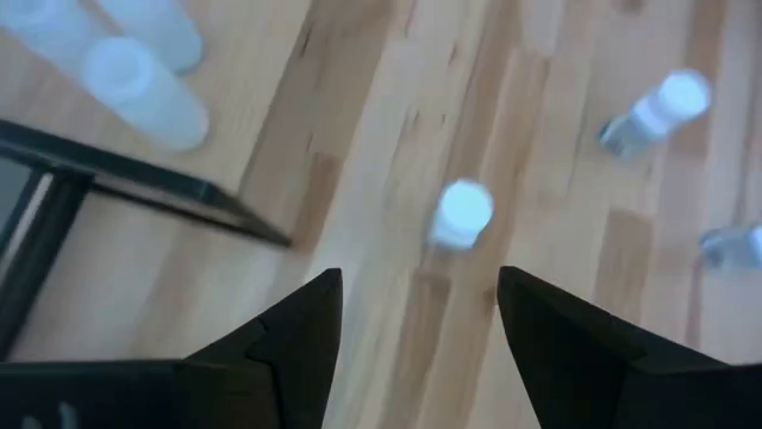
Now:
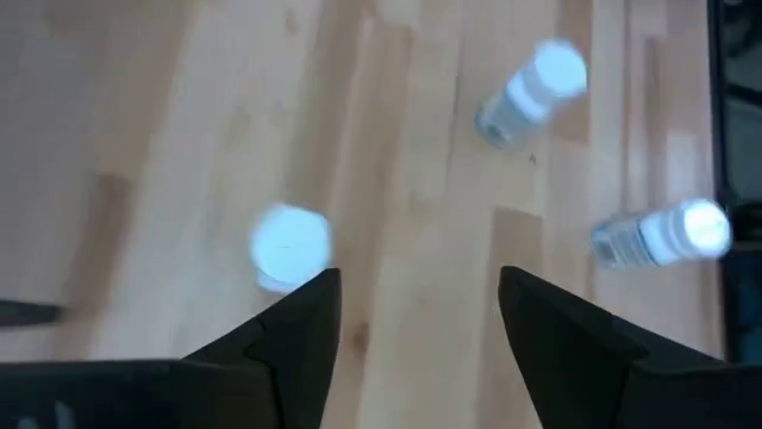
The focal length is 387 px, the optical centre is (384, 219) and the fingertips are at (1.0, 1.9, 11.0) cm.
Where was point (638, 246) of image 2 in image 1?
[748, 252]
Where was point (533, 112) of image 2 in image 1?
[654, 131]
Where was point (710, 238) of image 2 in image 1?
out of view
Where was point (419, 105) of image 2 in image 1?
[552, 120]
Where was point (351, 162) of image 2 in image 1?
[493, 163]
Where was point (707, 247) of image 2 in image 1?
out of view
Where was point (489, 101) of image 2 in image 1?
[614, 120]
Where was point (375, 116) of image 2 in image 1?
[515, 126]
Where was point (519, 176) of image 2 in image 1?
[636, 184]
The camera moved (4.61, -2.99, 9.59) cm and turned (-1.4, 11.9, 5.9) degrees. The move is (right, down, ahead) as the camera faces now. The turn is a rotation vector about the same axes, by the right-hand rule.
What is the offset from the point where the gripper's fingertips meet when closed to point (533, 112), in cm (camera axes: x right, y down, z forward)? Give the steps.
Same point in image 1: (654, 131)
Lens distortion: small
With the camera's turn undone = (654, 131) rotated by (1.4, -11.9, -5.9) degrees = (540, 110)
Parallax in x = 540 - 533 = 7 px, too small to triangulate
Depth by eye ≈ 27.3 cm
Right of the camera = (x - centre x) * depth / focal length = (533 - 384) * 27.3 / 387 = 10.5 cm
Down from the camera = (y - centre y) * depth / focal length = (112 - 219) * 27.3 / 387 = -7.5 cm
Offset = (right, down, depth) - fingertips = (10.5, -7.5, 27.3) - (1.0, 1.9, 11.0) = (9.5, -9.4, 16.3) cm
Between the fingers? no
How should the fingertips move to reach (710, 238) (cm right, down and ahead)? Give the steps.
Same point in image 1: out of view, so can't triangulate
Depth by eye ≈ 25.5 cm
Right of the camera ≈ 21.8 cm
Down from the camera ≈ 1.3 cm
Offset = (right, down, depth) - fingertips = (21.8, 1.3, 25.5) - (1.0, 1.9, 11.0) = (20.8, -0.6, 14.5) cm
Between the fingers? no
